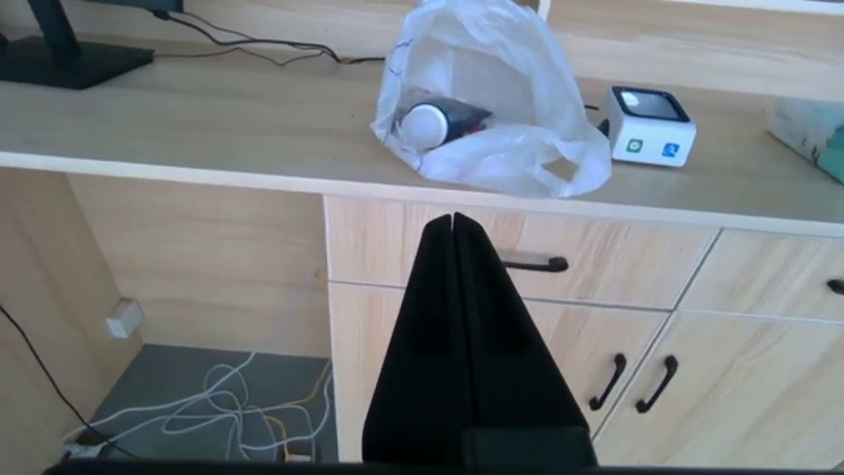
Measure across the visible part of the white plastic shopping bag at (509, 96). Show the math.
Physical size ≈ 24.8 cm
Edge pixels: (384, 74), (583, 110)
Size in pixels = sqrt((583 - 384)^2 + (110 - 74)^2) = 202 px
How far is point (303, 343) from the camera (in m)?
1.411
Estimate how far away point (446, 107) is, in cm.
54.0
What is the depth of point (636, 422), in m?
0.712
